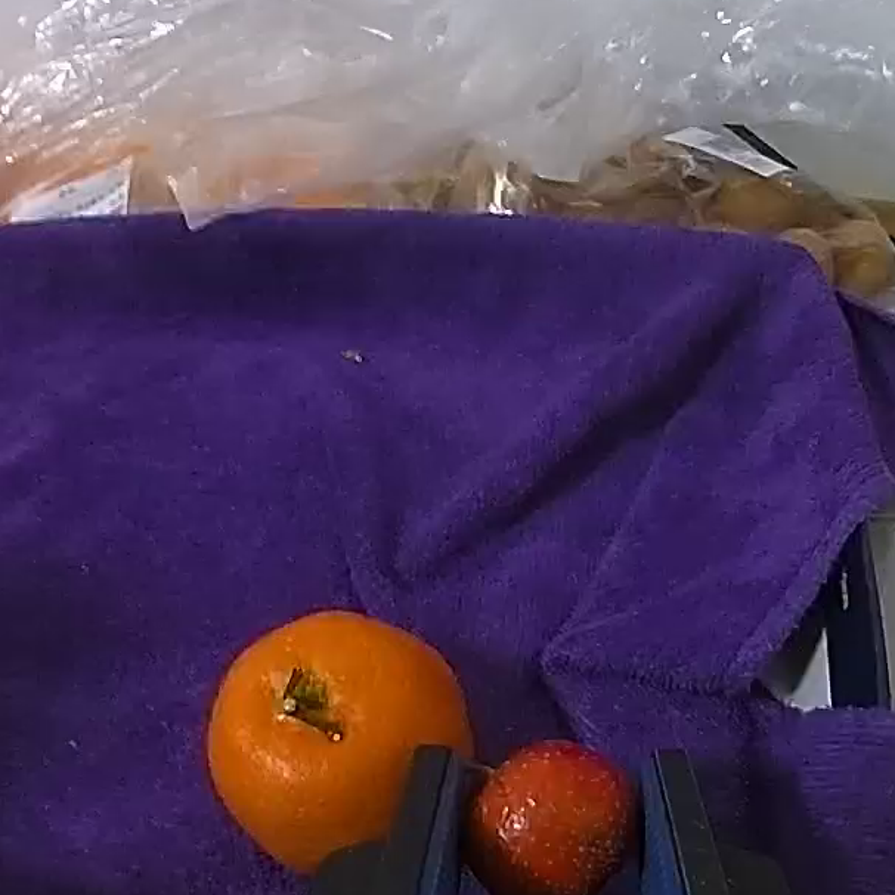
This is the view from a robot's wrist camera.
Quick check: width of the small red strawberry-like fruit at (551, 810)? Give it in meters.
0.020
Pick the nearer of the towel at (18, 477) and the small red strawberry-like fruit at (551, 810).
small red strawberry-like fruit
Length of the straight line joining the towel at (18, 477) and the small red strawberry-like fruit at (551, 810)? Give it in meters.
0.180
